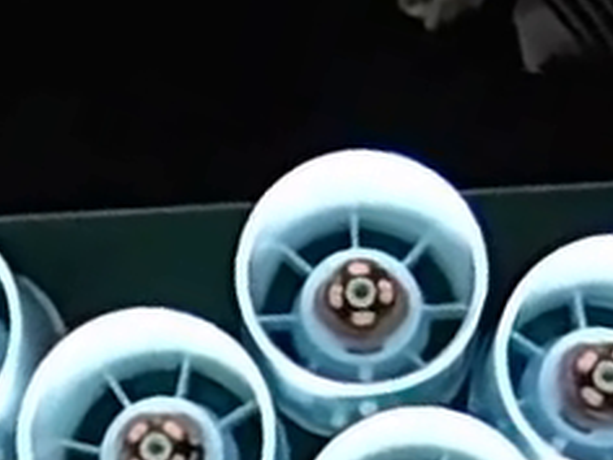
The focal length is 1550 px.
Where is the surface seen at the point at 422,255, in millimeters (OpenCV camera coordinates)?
(27, 6, 362)

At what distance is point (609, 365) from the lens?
1.080ft

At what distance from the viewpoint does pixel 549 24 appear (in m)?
0.580

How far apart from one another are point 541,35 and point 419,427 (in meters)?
0.294

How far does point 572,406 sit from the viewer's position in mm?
334

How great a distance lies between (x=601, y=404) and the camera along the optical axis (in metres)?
0.328

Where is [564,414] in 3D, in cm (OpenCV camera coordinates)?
(5.7, 4.0, 33.6)

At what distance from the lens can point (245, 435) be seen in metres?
0.354

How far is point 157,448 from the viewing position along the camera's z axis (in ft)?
1.067

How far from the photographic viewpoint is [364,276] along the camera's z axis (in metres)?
0.336

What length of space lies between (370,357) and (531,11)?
10.61 inches

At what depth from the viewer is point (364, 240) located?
361 millimetres

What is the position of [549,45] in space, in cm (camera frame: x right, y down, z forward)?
(9.2, -6.9, 58.4)

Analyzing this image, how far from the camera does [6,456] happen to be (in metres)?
0.344

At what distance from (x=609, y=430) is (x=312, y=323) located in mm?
69
